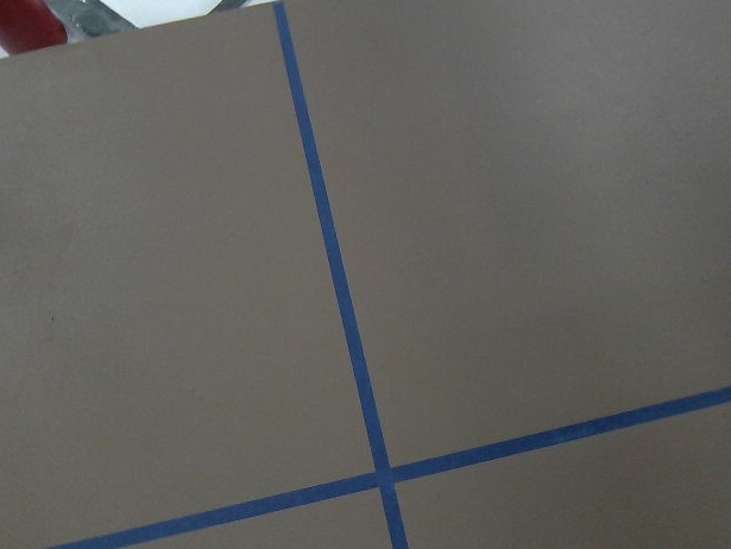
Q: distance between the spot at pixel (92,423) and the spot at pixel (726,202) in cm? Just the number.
47.7

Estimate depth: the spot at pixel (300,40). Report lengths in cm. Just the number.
45.5

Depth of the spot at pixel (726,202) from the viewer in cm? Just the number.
40.4

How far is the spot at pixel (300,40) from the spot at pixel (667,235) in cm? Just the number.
32.2

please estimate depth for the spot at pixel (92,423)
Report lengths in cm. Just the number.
37.4

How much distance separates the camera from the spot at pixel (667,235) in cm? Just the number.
39.8

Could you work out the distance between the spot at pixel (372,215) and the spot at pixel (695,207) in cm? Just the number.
23.7

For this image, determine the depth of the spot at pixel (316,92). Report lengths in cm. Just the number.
44.1

